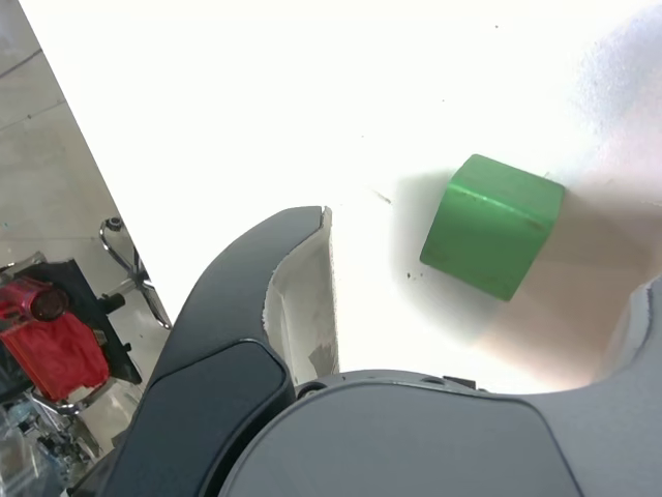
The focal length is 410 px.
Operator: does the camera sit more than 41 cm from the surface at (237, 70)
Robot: no
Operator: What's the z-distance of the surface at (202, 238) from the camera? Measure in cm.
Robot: approximately 31.8 cm
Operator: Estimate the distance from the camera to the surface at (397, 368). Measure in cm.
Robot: approximately 27.0 cm
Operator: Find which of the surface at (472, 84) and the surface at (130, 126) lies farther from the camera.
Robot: the surface at (130, 126)
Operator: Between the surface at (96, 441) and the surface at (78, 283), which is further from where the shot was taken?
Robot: the surface at (96, 441)
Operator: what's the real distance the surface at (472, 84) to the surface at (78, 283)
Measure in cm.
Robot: approximately 149.0 cm
